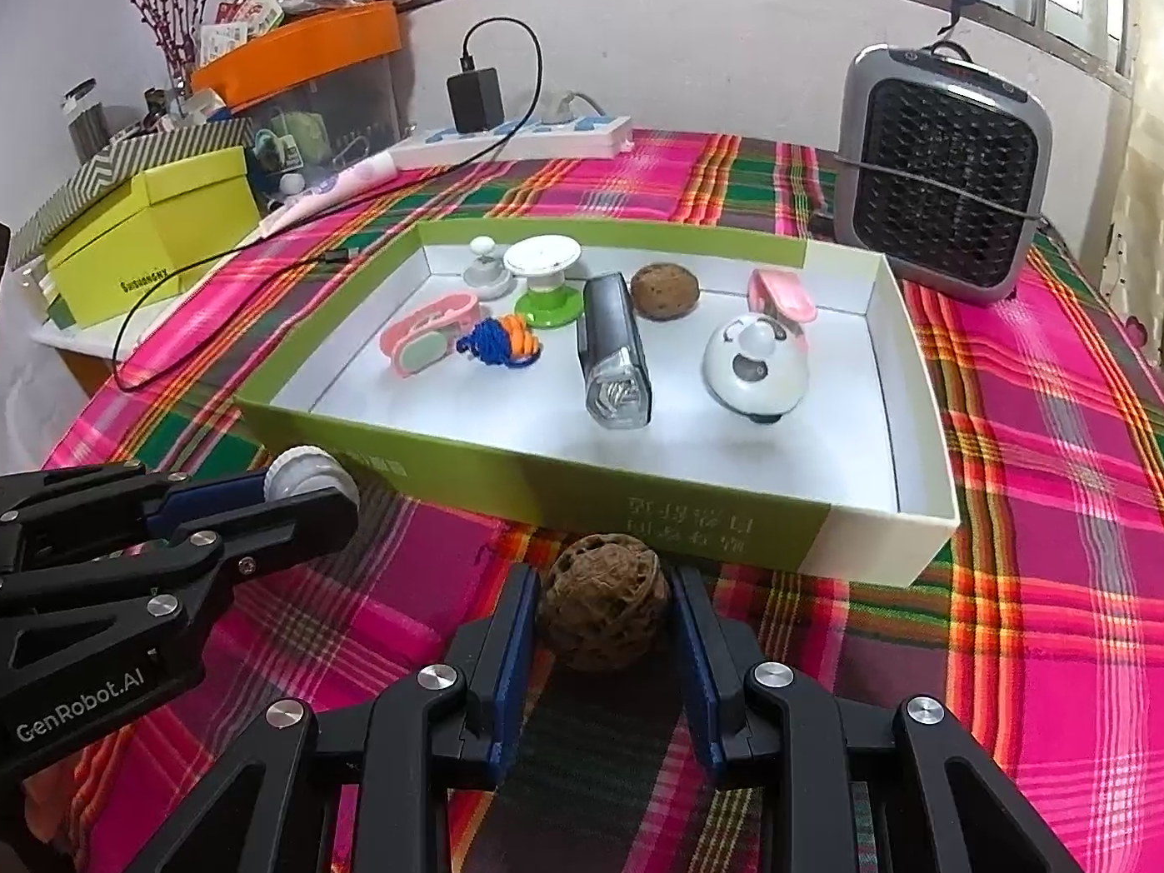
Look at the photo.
**Question:** What gripper opening do I need for the white round panda-faced toy located at (756, 370)? Answer in millimeters.
**Answer:** 39

**Question:** Which is closer to where the photo was taken from, the brown walnut-like ball located at (603, 603) or the white power strip located at (590, 137)?
**Answer:** brown walnut-like ball

